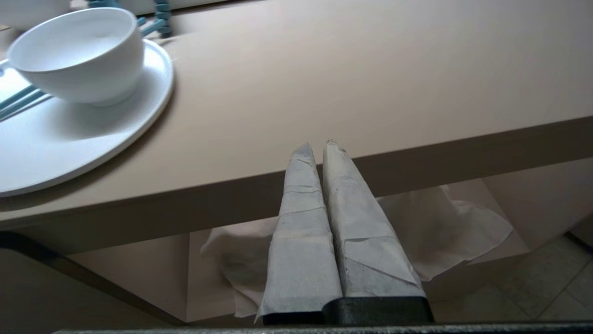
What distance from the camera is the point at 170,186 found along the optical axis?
0.23 m

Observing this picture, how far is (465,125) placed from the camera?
25.1 centimetres

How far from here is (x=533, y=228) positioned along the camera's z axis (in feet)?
2.04

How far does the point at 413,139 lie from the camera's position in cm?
24.3

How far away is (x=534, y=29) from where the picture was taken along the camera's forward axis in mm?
345

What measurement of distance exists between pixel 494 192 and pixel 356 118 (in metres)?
0.63

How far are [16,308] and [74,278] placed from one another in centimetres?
8.4

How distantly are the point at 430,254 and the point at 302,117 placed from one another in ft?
1.69

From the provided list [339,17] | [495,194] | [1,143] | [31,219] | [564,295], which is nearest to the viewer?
[31,219]

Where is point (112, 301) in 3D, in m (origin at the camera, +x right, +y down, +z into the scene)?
(-0.243, 0.174, 0.387)

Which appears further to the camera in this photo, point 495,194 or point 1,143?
point 495,194

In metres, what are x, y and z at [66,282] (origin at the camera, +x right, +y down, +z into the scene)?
(-0.254, 0.125, 0.323)

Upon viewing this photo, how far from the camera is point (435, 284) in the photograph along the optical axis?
701 millimetres

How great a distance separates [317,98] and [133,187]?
0.575 feet

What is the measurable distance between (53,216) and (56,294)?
17.7 cm

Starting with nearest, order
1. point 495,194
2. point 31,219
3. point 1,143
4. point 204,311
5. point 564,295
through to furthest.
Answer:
point 31,219 < point 1,143 < point 204,311 < point 495,194 < point 564,295

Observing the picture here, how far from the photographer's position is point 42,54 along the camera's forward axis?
27.9cm

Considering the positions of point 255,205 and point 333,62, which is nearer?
point 255,205

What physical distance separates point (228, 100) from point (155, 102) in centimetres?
6.6

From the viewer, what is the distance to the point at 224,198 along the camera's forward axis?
9.62 inches

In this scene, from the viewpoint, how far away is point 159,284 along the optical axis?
518 mm

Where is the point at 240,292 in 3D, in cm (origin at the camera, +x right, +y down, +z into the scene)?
(-12.2, 25.9, 62.0)

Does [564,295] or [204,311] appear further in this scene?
[564,295]
